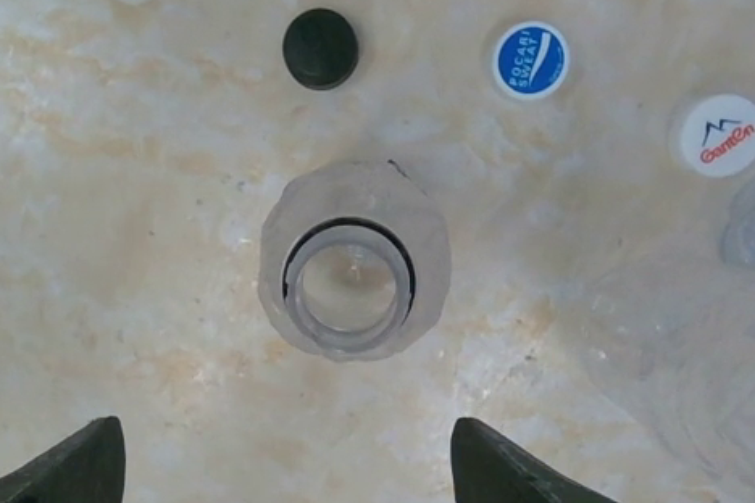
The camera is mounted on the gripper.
Query: If the black cap located at <320, 49>'s image x-coordinate (increasing rightward) were mistakenly reported using the blue cap located at <529, 62>'s, would the value be too large or too small?
A. too large
B. too small
Result: A
Query: If this photo were rotated a quarter turn counterclockwise, would the white cap located at <718, 134> end up below or above the black cap located at <320, 49>?
A. below
B. above
Result: B
Query: Which way, leftward or rightward in the camera's view, must the white cap located at <718, 134> be slid to knock into the blue cap located at <529, 62>?
A. rightward
B. leftward
Result: B
